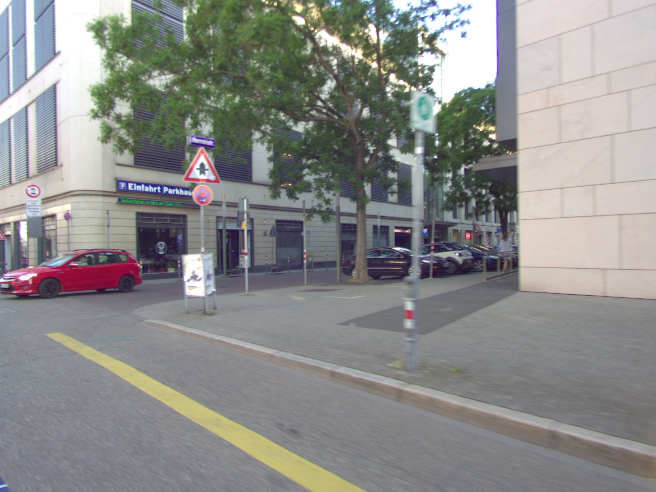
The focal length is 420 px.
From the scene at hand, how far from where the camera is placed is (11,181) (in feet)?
79.3

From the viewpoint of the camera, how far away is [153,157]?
23435 mm

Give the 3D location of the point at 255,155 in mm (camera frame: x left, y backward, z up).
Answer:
(4741, -26781, 5721)

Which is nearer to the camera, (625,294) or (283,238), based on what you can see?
(625,294)

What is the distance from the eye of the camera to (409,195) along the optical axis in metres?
44.4

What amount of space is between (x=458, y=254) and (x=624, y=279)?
30.5ft

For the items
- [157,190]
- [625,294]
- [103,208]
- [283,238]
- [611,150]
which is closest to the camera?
[625,294]

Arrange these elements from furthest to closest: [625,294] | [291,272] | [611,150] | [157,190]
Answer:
1. [291,272]
2. [157,190]
3. [611,150]
4. [625,294]

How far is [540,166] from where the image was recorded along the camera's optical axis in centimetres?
1017

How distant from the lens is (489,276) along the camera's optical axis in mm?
12216

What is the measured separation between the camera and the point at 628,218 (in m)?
9.12

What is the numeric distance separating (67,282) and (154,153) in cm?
1017

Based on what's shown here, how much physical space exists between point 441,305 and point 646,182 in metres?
5.11

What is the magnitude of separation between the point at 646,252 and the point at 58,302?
43.5ft

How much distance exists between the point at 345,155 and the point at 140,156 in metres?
11.0

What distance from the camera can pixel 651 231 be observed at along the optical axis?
8.88m

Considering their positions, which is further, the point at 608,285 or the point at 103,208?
the point at 103,208

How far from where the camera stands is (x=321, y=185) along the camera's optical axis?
14.5m

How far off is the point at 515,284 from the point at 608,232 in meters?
2.09

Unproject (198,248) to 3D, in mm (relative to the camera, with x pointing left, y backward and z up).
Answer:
(7340, -23059, -104)

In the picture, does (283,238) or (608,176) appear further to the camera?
(283,238)

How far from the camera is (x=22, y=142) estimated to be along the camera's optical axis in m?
22.6

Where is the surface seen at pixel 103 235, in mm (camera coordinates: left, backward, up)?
(10586, -18771, 484)
